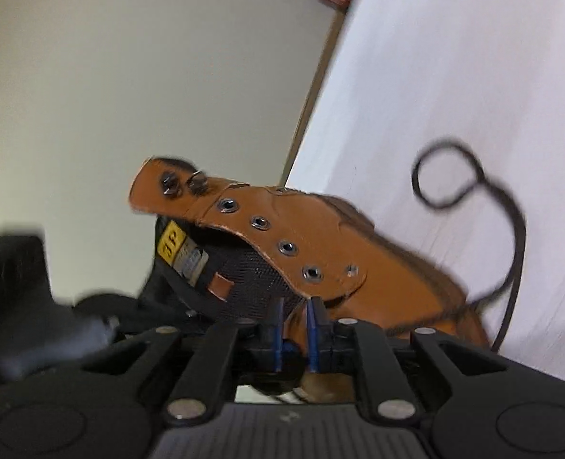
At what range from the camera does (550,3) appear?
0.443 feet

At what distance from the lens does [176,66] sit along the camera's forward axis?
1413 millimetres

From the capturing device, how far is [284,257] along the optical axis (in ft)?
0.632

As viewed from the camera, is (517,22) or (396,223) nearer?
(517,22)

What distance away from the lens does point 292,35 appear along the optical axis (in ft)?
5.047

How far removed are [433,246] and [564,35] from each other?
0.523 feet

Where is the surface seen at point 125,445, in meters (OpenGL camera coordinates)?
(-0.025, -0.034, -0.045)

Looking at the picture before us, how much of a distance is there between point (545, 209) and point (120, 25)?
1.625 meters

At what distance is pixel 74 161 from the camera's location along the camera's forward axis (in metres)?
1.388

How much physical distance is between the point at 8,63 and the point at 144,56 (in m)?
0.652

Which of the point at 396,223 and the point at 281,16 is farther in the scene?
the point at 281,16

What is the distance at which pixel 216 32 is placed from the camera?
141.3cm

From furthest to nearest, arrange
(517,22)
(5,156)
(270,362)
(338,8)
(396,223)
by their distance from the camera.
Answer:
(338,8)
(5,156)
(396,223)
(517,22)
(270,362)

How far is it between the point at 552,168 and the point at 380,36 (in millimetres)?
211

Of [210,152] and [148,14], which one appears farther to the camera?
[210,152]

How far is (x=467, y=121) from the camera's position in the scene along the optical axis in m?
0.198

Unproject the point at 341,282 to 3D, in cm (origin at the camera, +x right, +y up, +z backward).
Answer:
(3.2, -2.9, -18.9)

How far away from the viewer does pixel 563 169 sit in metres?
0.138

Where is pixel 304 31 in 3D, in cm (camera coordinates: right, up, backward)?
(10.0, 96.0, -155.2)

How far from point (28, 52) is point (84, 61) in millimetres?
282

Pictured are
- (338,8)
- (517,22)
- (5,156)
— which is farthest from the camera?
(338,8)

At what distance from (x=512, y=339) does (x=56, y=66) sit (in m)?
1.696

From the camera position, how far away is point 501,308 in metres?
0.163
